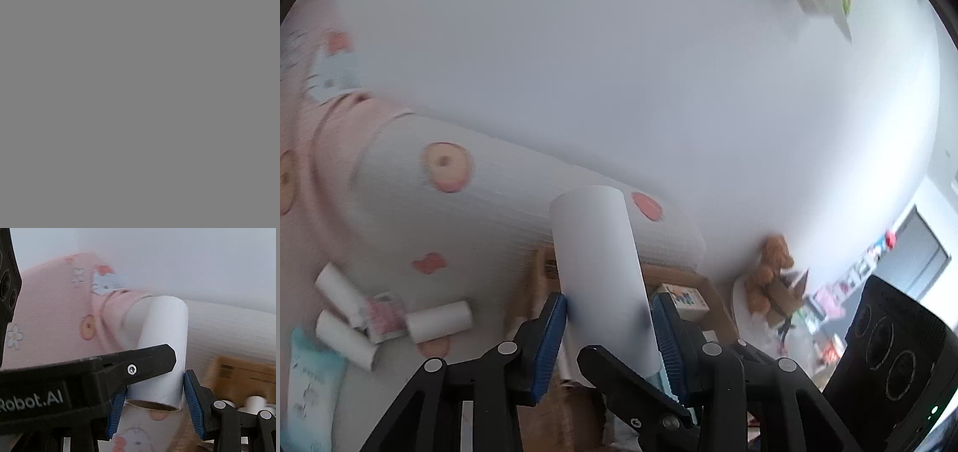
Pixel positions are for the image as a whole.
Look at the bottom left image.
deeper object, point (87, 444) vs point (193, 316) = Point (193, 316)
farther from camera (point (91, 427) vs point (178, 392)) = Point (178, 392)
real distance point (193, 316) to point (178, 392) = 9.3 inches
camera-to-point (92, 431) distance = 2.5 inches
point (117, 356) z-depth = 3.0 inches
point (97, 422)–point (92, 431) distance = 0.3 inches
point (97, 422) depth = 2.8 inches
